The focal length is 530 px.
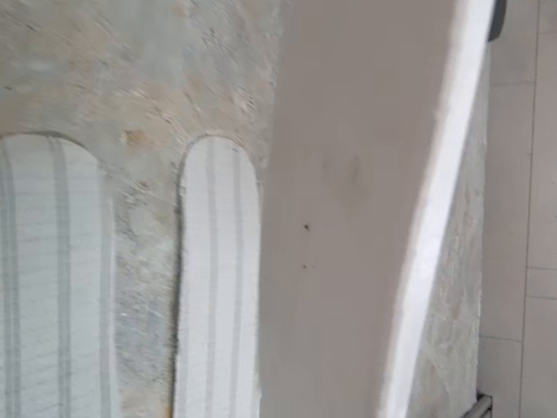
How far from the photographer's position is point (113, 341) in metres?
0.229

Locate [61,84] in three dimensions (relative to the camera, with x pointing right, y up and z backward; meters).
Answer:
(-0.074, 0.041, -0.211)

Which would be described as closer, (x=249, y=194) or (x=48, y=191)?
(x=48, y=191)

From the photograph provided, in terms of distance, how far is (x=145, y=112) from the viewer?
0.780 feet

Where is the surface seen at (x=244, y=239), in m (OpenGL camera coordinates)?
(-0.015, -0.016, -0.287)

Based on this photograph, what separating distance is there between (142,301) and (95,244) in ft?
0.110

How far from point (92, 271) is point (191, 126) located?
76 mm

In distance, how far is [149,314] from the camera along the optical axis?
0.244m

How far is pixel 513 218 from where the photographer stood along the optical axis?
0.696 m

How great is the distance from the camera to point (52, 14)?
208mm

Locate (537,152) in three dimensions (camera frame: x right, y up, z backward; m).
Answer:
(0.353, 0.071, -0.678)

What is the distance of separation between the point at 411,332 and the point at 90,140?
0.170 m

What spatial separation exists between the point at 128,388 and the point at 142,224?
64 millimetres

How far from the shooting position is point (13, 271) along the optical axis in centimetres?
19.8

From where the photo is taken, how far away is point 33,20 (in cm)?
20.2

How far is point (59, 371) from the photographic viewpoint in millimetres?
211

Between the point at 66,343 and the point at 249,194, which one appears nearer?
the point at 66,343

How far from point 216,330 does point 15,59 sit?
0.138m

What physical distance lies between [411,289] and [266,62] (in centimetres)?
23.8

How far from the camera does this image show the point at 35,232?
202 millimetres
